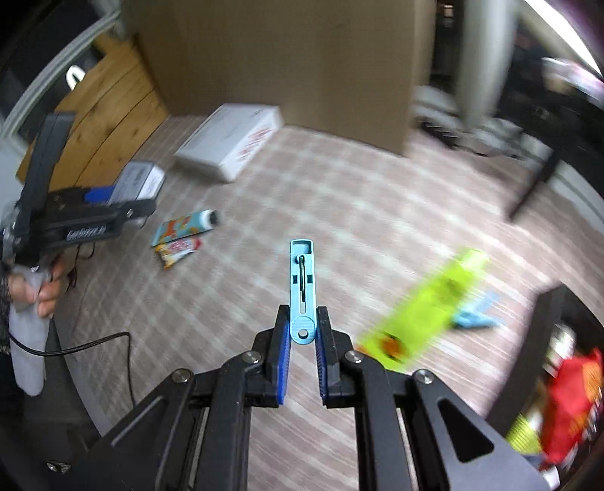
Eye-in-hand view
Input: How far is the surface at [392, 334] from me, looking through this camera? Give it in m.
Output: approx. 0.182 metres
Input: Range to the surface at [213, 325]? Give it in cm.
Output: approx. 23.2 centimetres
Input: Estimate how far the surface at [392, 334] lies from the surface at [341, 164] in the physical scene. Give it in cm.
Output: approx. 20.7 centimetres
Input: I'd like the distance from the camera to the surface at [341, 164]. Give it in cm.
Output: approx. 27.7 centimetres
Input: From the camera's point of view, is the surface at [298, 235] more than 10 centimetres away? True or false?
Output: true
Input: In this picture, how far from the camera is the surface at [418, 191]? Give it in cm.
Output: approx. 23.9 centimetres
